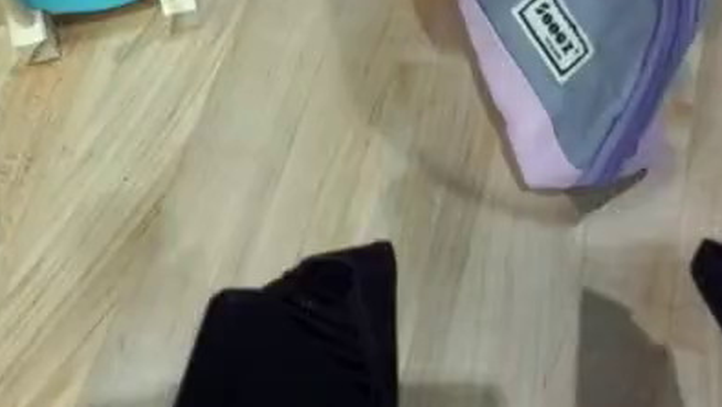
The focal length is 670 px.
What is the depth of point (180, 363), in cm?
27.3
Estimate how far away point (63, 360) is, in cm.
27.0
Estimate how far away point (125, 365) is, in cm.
27.1
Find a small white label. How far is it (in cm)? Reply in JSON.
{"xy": [556, 37], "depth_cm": 28.2}
